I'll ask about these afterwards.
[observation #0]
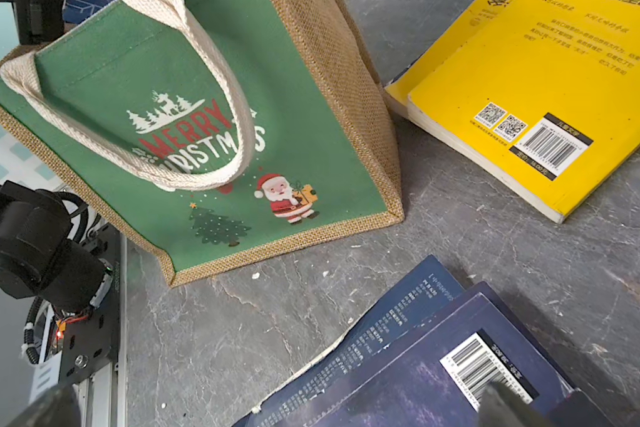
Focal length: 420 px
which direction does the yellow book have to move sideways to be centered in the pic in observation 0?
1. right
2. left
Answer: 2. left
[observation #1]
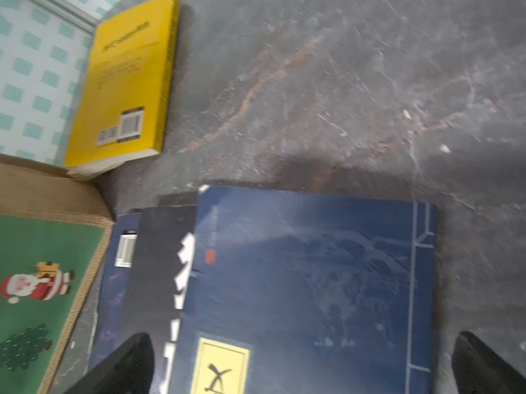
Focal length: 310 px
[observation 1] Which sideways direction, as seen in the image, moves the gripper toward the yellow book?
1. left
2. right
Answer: 1. left
